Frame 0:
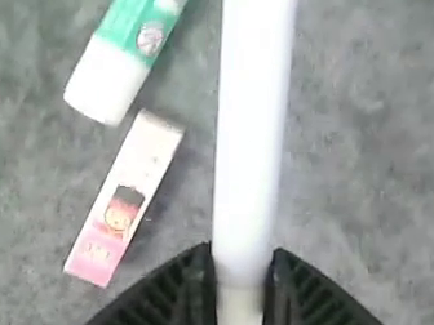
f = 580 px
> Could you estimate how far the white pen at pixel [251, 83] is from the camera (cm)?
11.1 centimeters
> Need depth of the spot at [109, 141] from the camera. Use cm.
20.5 centimeters
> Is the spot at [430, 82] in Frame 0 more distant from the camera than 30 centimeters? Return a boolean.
False
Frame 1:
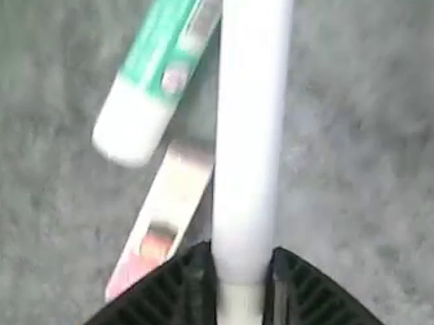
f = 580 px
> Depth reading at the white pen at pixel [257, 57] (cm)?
11.0 centimeters
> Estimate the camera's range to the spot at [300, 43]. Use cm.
18.4 centimeters
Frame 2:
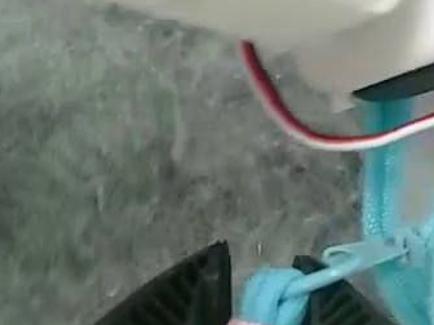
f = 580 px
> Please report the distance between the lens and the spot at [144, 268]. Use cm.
23.8 centimeters
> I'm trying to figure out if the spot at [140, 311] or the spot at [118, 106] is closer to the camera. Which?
The spot at [140, 311]
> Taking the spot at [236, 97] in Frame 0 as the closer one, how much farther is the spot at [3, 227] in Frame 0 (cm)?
10.1 centimeters
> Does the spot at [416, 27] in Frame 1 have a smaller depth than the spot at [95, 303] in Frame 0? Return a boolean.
True
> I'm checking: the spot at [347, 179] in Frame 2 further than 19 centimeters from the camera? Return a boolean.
True
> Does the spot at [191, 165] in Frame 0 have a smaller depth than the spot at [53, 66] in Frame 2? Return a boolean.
True
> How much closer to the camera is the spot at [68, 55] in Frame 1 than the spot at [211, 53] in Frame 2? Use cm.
6.3 centimeters
